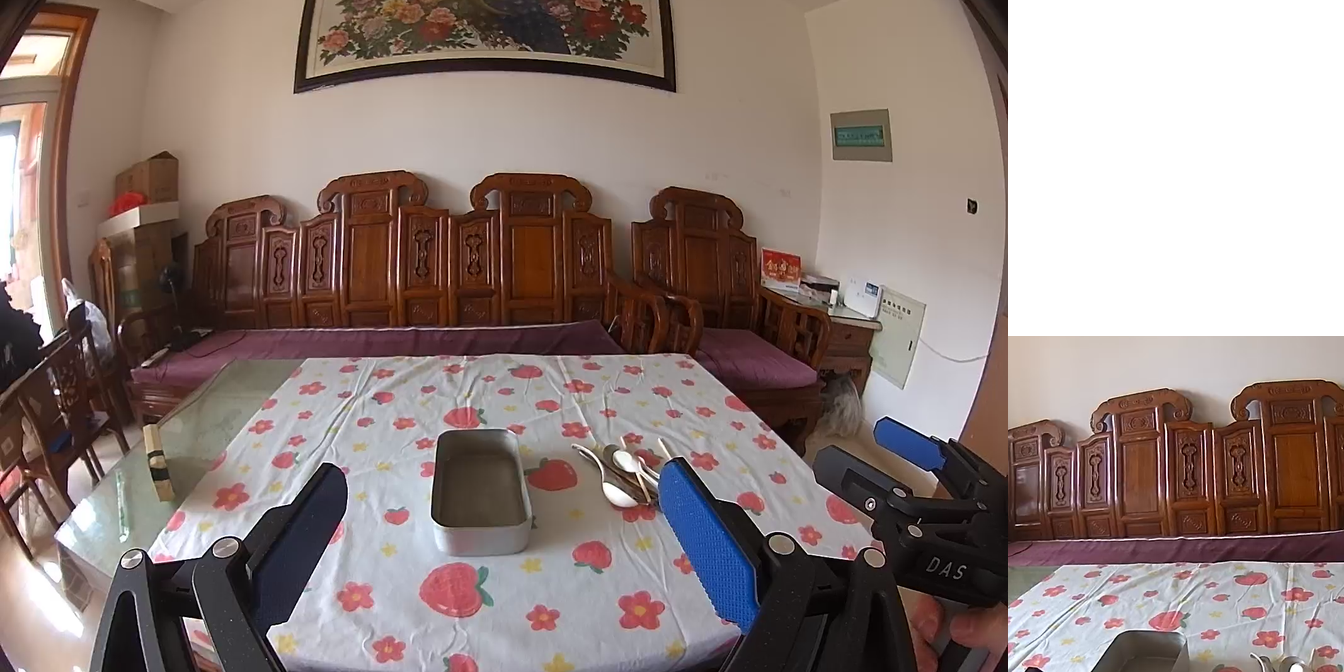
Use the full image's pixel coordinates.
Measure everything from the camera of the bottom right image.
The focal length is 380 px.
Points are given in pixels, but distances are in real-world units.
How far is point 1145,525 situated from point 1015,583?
2.618 feet

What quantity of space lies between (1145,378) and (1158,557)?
0.89 metres

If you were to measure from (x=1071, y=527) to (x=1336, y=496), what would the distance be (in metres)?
1.29

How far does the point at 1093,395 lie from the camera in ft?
6.20

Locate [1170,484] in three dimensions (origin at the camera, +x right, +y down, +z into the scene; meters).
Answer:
(-0.026, -0.090, 1.733)

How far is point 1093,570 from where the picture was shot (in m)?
1.07

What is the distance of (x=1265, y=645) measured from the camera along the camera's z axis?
60.2 centimetres

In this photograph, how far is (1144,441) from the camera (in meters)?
1.78

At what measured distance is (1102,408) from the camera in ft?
6.07

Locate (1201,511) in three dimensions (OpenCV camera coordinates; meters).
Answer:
(0.114, 0.032, 1.683)

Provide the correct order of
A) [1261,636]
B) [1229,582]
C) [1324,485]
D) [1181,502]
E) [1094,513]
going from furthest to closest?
1. [1094,513]
2. [1181,502]
3. [1324,485]
4. [1229,582]
5. [1261,636]

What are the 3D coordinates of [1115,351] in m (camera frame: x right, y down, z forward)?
(-0.311, -0.778, 1.807)

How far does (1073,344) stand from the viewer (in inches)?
73.69

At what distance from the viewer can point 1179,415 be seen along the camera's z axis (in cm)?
172.1

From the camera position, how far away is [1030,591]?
38.73 inches

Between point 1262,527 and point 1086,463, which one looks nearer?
point 1262,527

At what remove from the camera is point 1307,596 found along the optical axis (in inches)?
29.66

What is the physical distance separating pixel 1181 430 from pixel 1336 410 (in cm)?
68.9

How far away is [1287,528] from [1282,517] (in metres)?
0.05

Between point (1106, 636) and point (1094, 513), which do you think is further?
point (1094, 513)

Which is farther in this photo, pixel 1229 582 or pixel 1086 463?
pixel 1086 463

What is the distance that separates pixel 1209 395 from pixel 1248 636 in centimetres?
129.5

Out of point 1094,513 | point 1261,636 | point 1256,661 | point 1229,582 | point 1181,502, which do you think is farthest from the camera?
point 1094,513
